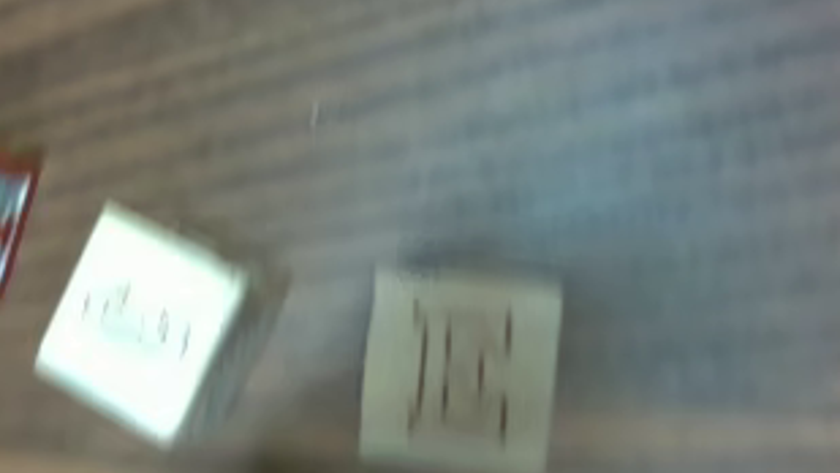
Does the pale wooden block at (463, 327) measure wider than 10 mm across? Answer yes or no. yes
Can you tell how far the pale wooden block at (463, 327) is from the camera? 14 cm.
